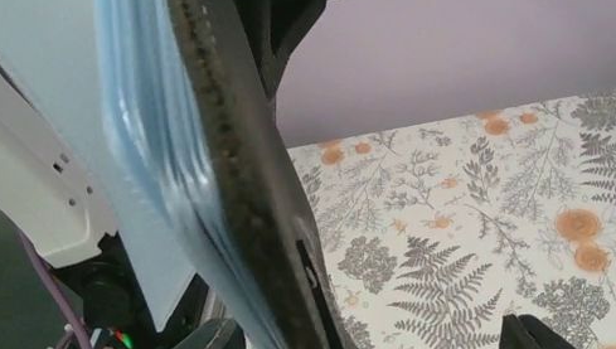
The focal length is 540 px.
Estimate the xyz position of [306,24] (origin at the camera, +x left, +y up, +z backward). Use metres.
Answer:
(0.000, 0.051, -0.185)

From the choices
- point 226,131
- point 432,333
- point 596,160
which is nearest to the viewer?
point 226,131

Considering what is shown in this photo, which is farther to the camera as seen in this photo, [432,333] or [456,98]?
[456,98]

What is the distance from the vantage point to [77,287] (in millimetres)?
451

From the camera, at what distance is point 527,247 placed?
48.9cm

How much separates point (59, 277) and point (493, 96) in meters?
0.53

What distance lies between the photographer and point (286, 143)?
2.538ft

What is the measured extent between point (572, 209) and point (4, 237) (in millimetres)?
698

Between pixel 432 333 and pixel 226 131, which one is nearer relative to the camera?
pixel 226 131

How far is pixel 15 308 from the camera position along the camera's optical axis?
64.1cm

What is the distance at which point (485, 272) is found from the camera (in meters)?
0.48

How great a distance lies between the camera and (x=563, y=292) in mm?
444

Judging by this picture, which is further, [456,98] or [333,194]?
[456,98]

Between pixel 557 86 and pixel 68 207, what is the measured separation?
22.55 inches

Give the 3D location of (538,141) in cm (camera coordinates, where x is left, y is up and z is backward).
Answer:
(-26.1, 3.7, -58.7)

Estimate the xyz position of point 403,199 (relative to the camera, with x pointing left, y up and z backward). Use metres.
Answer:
(-0.106, -0.027, -0.586)

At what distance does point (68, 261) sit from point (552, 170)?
0.46 meters

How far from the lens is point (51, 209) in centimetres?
40.4

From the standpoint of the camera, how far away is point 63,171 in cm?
40.6

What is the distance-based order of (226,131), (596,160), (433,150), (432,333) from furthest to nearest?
(433,150)
(596,160)
(432,333)
(226,131)

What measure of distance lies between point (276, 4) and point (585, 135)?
0.50 metres

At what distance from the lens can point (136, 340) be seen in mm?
504

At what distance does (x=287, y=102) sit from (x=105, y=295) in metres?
0.36
